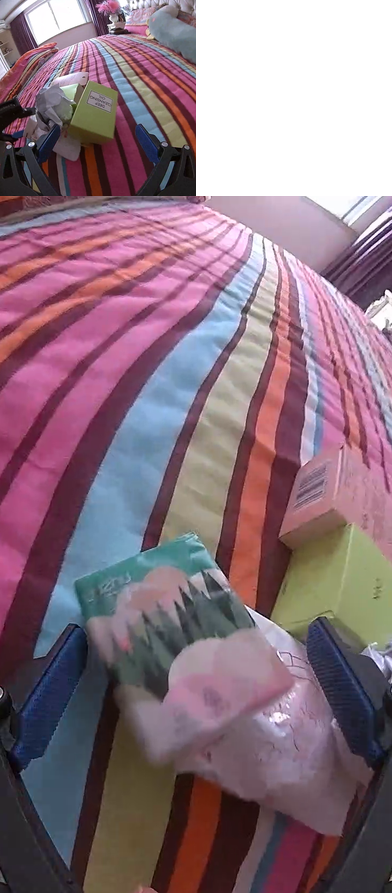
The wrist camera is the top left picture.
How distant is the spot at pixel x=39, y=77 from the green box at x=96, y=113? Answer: Around 52.0 cm, point to point.
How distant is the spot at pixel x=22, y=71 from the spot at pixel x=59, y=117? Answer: Around 69.3 cm, point to point.
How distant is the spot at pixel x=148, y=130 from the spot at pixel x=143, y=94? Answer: Around 8.3 cm, point to point.
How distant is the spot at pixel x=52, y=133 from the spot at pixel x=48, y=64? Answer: Around 74.0 cm, point to point.
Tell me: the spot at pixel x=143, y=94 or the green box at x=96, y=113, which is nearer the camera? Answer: Going with the green box at x=96, y=113.
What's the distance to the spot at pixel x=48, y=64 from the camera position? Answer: Roughly 65.3 cm.
